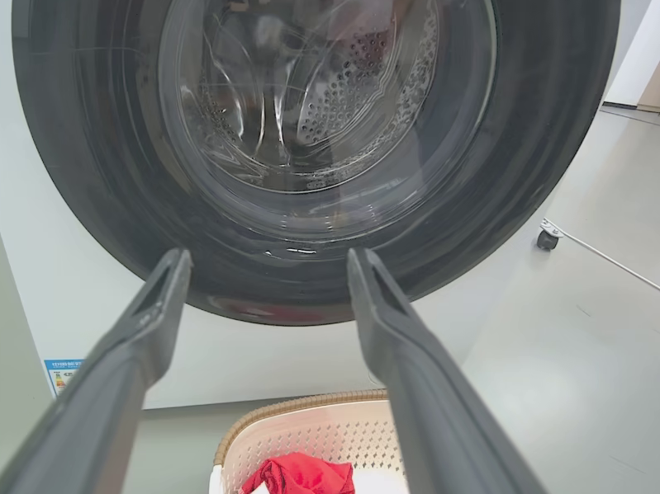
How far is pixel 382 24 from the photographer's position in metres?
0.374

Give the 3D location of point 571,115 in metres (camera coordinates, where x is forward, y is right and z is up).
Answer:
(0.405, 0.222, 0.123)

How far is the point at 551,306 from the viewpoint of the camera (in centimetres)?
106.2

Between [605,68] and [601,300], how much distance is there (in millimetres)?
945

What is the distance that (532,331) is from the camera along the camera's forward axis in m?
0.957

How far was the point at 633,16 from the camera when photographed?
375 millimetres

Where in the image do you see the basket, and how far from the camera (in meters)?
(315, 437), 0.526 meters

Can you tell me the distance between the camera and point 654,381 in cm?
93.2

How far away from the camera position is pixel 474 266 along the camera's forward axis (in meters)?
0.484

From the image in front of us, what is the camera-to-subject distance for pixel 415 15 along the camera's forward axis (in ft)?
1.222

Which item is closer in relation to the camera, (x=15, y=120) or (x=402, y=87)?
(x=15, y=120)

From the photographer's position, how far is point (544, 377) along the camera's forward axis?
2.779ft

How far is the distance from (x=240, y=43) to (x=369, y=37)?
0.119 metres

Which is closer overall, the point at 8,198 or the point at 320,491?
the point at 8,198

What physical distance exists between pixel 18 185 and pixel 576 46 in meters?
0.508

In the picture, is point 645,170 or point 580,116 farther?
point 645,170

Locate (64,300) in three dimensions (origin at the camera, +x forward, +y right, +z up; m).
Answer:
(0.424, -0.306, -0.063)

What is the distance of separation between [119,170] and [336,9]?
0.779 feet
